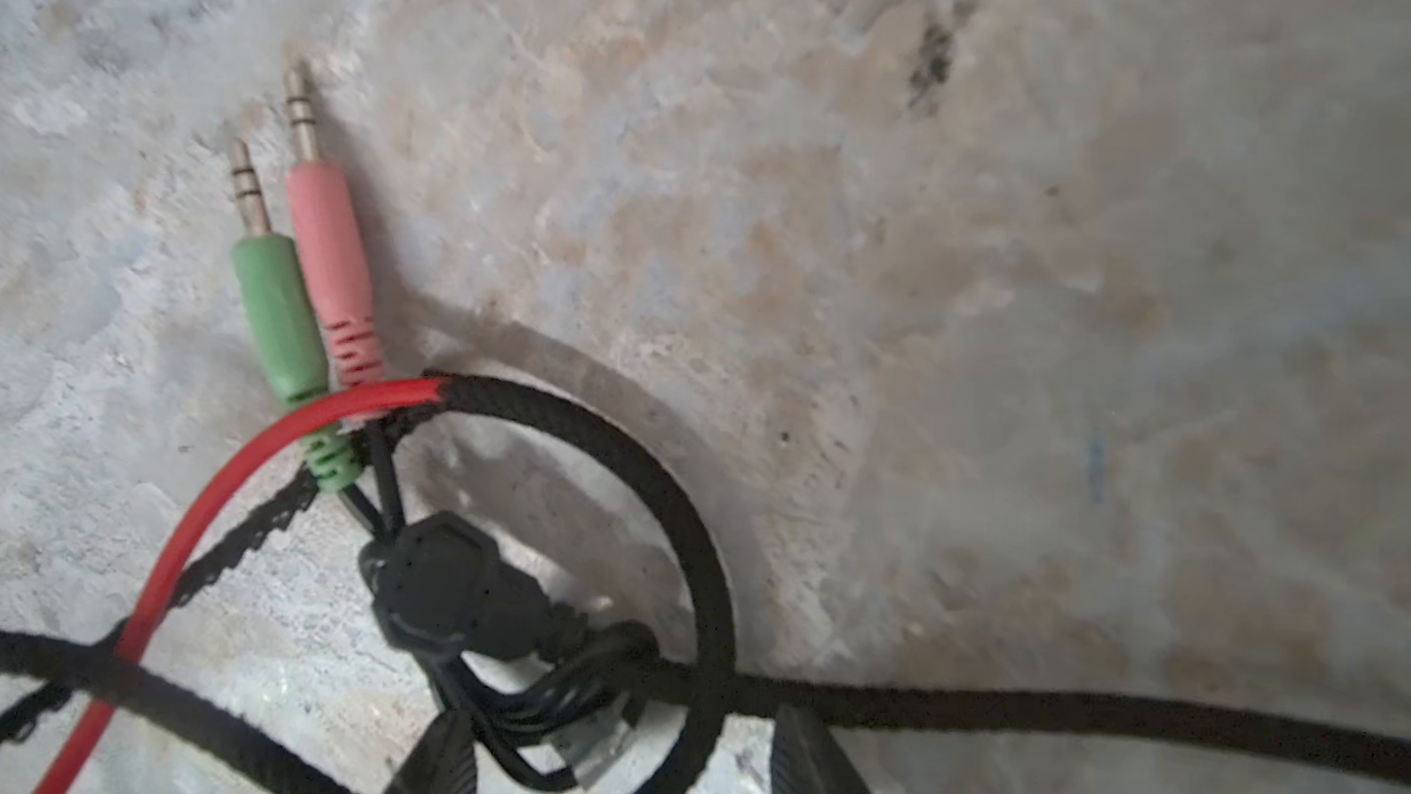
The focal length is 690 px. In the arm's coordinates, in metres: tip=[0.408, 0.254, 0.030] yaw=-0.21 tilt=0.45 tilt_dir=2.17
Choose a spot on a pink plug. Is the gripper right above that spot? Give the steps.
Pink plug: at (321, 198)
Spot straight below the gripper: (627, 718)
Error right in the picture ≈ -0.043 m
Error up in the picture ≈ 0.069 m
Picture right, in the arm's axes = (cos(yaw), sin(yaw)) = (cos(-0.21), sin(-0.21)) = (0.978, -0.208)
Picture up, in the arm's axes = (-sin(yaw), cos(yaw)) = (0.208, 0.978)
Move = error right × picture right + error up × picture up = -0.043 × (0.978, -0.208) + 0.069 × (0.208, 0.978) = (-0.028, 0.076) m
New position = tip + move = (0.408, 0.254) + (-0.028, 0.076) = (0.380, 0.330) m
Distance to move = √((-0.028)² + 0.076²) = 0.081 m
Lined up (within 0.02 m)? 0.081 ≥ 0.02, so no
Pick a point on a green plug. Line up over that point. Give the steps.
Green plug: at (280, 314)
Spot straight below the gripper: (627, 718)
Error right in the picture ≈ -0.049 m
Error up in the picture ≈ 0.054 m
Picture right, in the arm's axes = (cos(yaw), sin(yaw)) = (cos(-0.21), sin(-0.21)) = (0.978, -0.208)
Picture up, in the arm's axes = (-sin(yaw), cos(yaw)) = (0.208, 0.978)
Move = error right × picture right + error up × picture up = -0.049 × (0.978, -0.208) + 0.054 × (0.208, 0.978) = (-0.037, 0.063) m
New position = tip + move = (0.408, 0.254) + (-0.037, 0.063) = (0.371, 0.317) m
Distance to move = √((-0.037)² + 0.063²) = 0.073 m
Lined up before moving (within 0.02 m)? 0.073 ≥ 0.02, so no
